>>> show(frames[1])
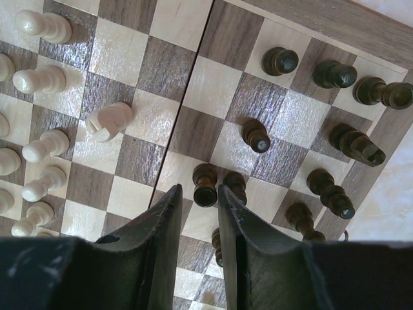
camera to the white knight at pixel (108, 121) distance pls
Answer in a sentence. The depth at the white knight at pixel (108, 121) is 128 mm.
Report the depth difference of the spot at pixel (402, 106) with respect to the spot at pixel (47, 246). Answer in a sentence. Behind the spot at pixel (47, 246), at a greater camera distance, sits the spot at pixel (402, 106), by 93 mm.
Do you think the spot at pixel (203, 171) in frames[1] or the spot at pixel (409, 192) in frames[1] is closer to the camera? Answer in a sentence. Depth-wise, of the spot at pixel (203, 171) in frames[1] and the spot at pixel (409, 192) in frames[1], the nearer is the spot at pixel (203, 171) in frames[1].
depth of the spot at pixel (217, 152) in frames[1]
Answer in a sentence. The spot at pixel (217, 152) in frames[1] is at a depth of 166 mm.
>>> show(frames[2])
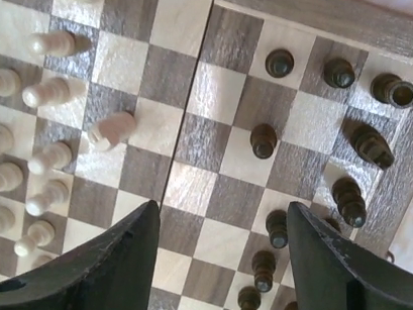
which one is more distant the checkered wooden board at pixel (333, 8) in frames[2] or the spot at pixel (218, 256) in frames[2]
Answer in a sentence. Out of the checkered wooden board at pixel (333, 8) in frames[2] and the spot at pixel (218, 256) in frames[2], the one further from the camera is the spot at pixel (218, 256) in frames[2].
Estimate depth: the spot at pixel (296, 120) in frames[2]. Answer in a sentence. Measured from the camera, the spot at pixel (296, 120) in frames[2] is 224 mm away.
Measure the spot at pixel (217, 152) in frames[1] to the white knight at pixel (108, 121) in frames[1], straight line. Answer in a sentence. Going straight from the spot at pixel (217, 152) in frames[1] to the white knight at pixel (108, 121) in frames[1] covers 70 mm.
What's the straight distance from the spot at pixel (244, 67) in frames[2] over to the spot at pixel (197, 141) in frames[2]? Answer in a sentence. Taking depth into account, the spot at pixel (244, 67) in frames[2] and the spot at pixel (197, 141) in frames[2] are 52 mm apart.
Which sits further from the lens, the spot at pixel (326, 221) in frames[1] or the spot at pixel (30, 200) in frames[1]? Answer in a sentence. Given the spot at pixel (30, 200) in frames[1] and the spot at pixel (326, 221) in frames[1], the farther one from the lens is the spot at pixel (326, 221) in frames[1].
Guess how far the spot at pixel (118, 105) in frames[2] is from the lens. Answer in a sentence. The z-distance from the camera to the spot at pixel (118, 105) in frames[2] is 239 mm.
